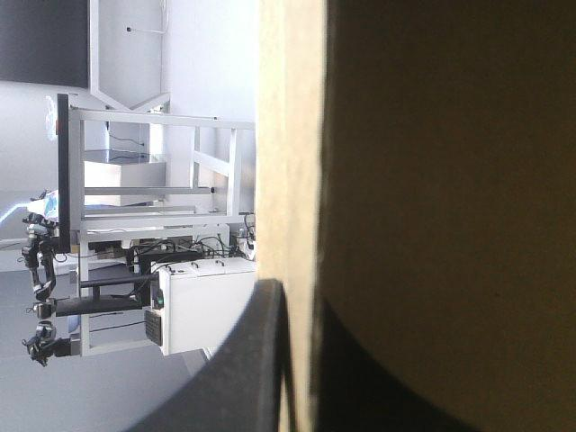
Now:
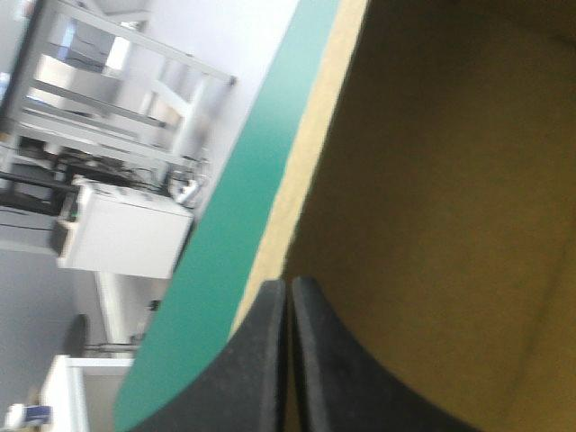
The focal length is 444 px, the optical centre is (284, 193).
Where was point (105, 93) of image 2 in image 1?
[155, 178]
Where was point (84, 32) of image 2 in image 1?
[118, 131]
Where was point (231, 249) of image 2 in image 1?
hidden
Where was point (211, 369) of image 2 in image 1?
on the gripper
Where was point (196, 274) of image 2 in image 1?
hidden
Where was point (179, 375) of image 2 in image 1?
out of view
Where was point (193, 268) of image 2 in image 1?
hidden
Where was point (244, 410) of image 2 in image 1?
on the gripper
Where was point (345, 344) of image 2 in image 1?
on the gripper
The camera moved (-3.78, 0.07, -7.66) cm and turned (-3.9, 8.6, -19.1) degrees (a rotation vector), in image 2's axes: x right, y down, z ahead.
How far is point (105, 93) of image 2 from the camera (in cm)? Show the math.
Same point in image 1: (155, 178)
Lens distortion: small
Corrected for the turn = (155, 178) rotated by (3.9, -8.6, 19.1) degrees = (97, 91)
Shift in x = 97 - 105 = -8 px, too small to triangulate
Depth ~ 345.4 cm
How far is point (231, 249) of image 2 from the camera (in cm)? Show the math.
Same point in image 1: hidden, so can't triangulate
Depth ~ 60.8 cm
